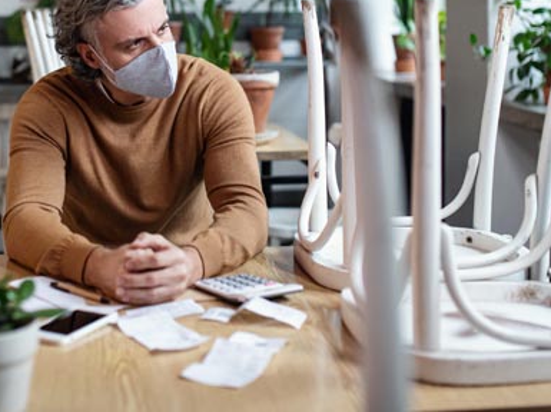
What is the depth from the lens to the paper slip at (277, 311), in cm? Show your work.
Edges: (245, 301), (305, 322)
Actual size across the view ≈ 8.3 cm
Size in the image = sqrt((305 - 245)^2 + (322 - 301)^2) = 64 px
Focal length ≈ 1050 px
Distance from the camera = focal length * actual size / size in the image = 1050 * 8.3 / 64 = 136.2 cm
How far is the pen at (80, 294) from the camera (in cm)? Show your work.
Edges: (51, 282), (110, 303)
Actual size across the view ≈ 9.1 cm
Size in the image = sqrt((110 - 51)^2 + (303 - 282)^2) = 63 px
Distance from the camera = focal length * actual size / size in the image = 1050 * 9.1 / 63 = 151.7 cm
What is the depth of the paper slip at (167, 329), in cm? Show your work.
Edges: (116, 321), (207, 339)
Actual size across the view ≈ 11.4 cm
Size in the image = sqrt((207 - 116)^2 + (339 - 321)^2) = 93 px
Distance from the camera = focal length * actual size / size in the image = 1050 * 11.4 / 93 = 128.7 cm
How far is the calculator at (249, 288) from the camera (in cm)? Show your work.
Edges: (201, 290), (299, 284)
Actual size across the view ≈ 14.0 cm
Size in the image = sqrt((299 - 201)^2 + (290 - 284)^2) = 98 px
Distance from the camera = focal length * actual size / size in the image = 1050 * 14.0 / 98 = 150.0 cm
